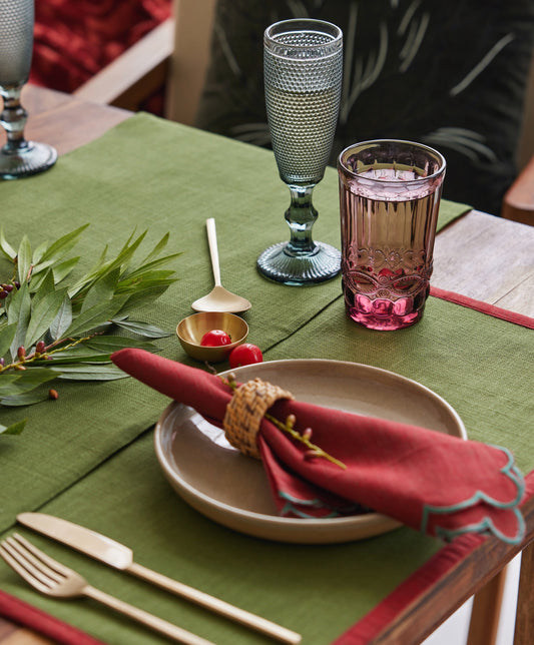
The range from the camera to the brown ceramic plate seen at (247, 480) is 85 cm.
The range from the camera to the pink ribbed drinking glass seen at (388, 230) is 99 cm.
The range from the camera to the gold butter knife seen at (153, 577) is 78 cm.
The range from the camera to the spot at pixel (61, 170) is 131 cm.
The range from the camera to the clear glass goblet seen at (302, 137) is 106 cm.
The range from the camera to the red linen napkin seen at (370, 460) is 82 cm.
